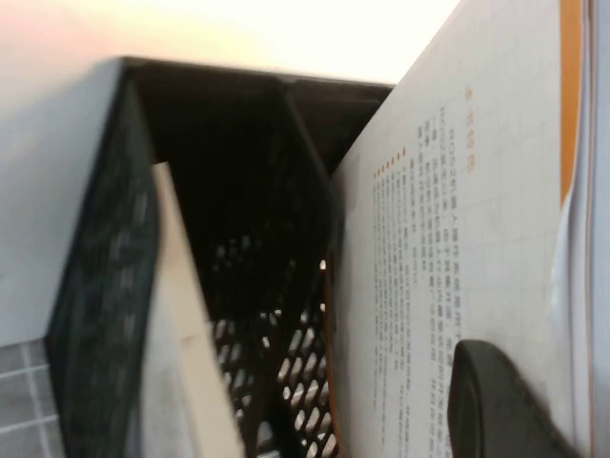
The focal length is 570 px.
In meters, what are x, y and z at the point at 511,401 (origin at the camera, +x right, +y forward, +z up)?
(0.031, 0.086, -0.024)

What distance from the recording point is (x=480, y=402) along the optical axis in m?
0.086

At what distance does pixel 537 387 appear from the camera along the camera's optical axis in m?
0.097

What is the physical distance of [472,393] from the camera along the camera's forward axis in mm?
92

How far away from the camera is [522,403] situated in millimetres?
85

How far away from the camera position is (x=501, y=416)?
8.1 cm

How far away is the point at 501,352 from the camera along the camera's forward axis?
10.5cm

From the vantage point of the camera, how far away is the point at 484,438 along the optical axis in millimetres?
76

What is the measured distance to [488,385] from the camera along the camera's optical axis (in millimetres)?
90

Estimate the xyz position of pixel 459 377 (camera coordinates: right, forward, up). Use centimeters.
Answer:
(2.9, 10.5, -2.6)

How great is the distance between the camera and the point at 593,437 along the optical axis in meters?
0.085
